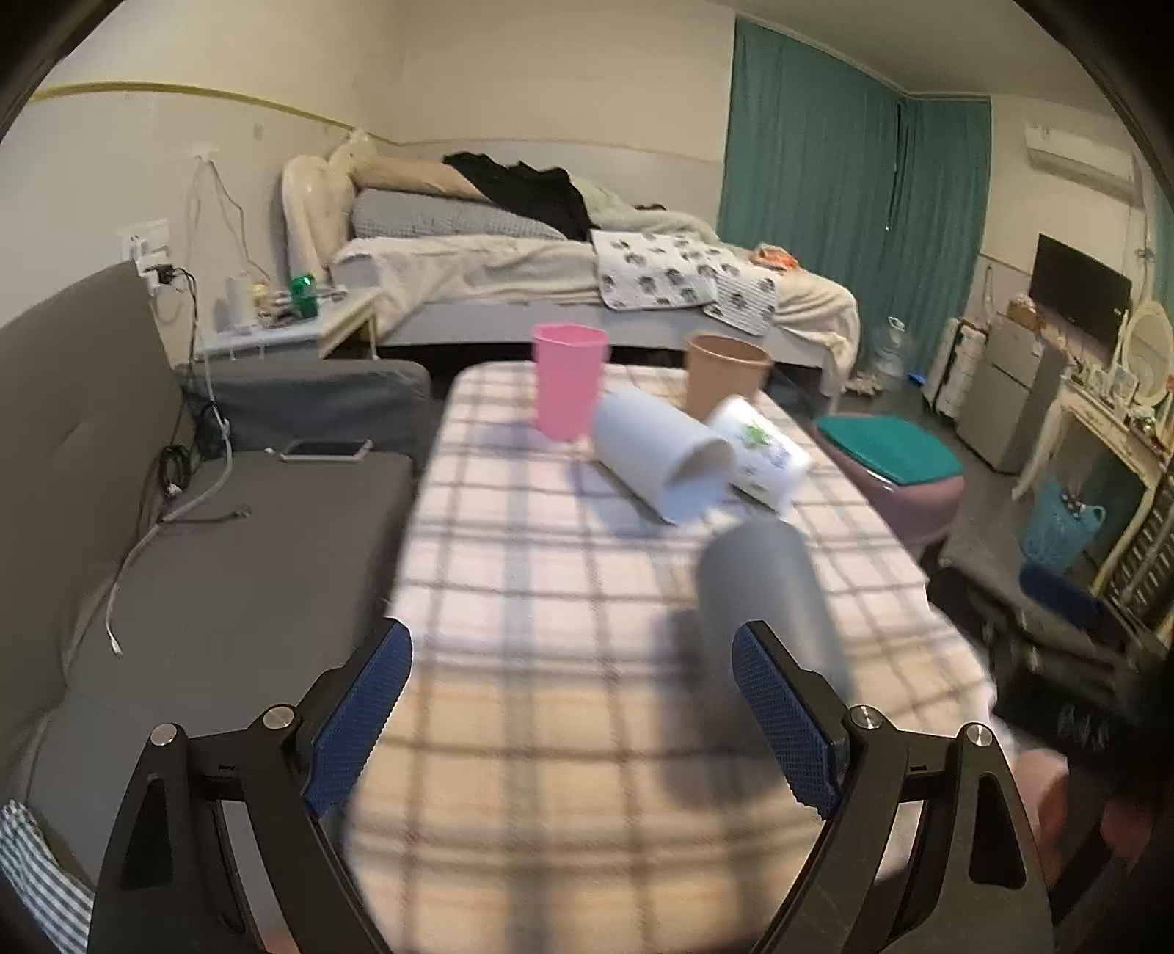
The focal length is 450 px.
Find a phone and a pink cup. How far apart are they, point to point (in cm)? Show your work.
Phone: pixel (326, 450), depth ≈ 70.9 cm
Pink cup: pixel (569, 378), depth ≈ 36.8 cm
Offset in the image plane ≈ 42.6 cm
Depth offset = 70.9 - 36.8 = 34.1 cm
Distance = √(offset in the image plane² + depth offset²) = √(42.6² + 34.1²) = 54.6 cm
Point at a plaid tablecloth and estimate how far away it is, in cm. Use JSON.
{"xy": [557, 587], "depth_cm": 26.4}
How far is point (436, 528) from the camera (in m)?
0.30
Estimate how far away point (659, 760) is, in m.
0.18
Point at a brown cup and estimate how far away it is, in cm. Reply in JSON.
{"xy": [723, 370], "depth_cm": 39.2}
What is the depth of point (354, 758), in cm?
7.1
